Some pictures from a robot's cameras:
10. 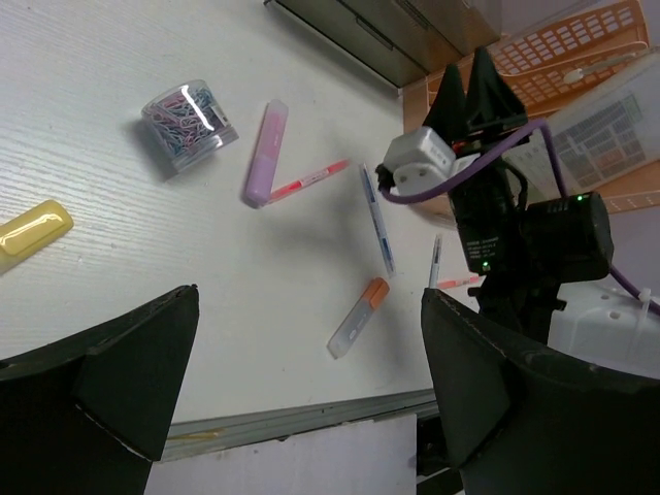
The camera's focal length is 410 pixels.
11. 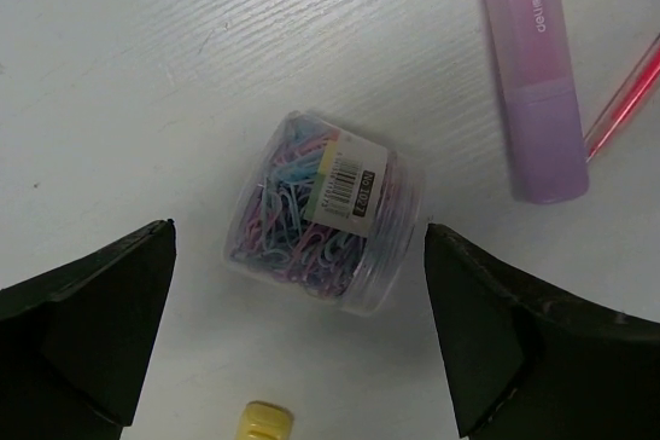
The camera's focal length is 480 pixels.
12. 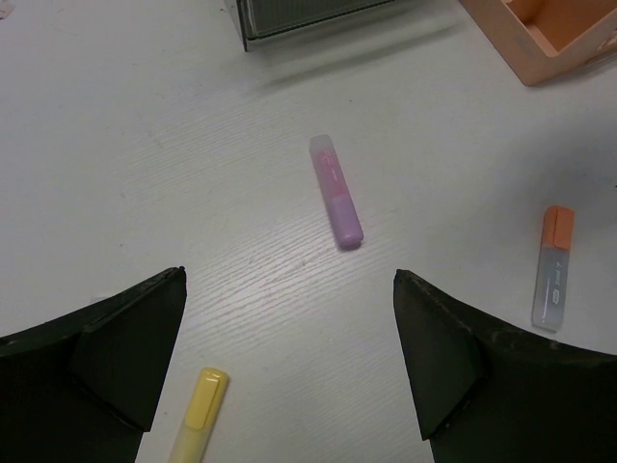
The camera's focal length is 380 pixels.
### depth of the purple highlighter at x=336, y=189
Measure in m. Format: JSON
{"estimate_m": 0.358}

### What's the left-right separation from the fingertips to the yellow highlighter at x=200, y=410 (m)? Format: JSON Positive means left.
{"left_m": 0.074}

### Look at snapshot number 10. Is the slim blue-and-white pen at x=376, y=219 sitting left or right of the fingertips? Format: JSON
{"estimate": "right"}

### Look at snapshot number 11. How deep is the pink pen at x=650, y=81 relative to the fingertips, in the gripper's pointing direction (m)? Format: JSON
{"estimate_m": 0.055}

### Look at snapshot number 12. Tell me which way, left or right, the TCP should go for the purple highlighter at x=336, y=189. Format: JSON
{"estimate": "right"}

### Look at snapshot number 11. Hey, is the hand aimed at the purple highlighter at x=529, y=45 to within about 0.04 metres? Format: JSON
{"estimate": false}

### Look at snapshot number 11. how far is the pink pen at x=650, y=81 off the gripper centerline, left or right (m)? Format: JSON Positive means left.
{"left_m": -0.127}

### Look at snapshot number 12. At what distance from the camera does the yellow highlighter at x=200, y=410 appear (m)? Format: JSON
{"estimate_m": 0.295}

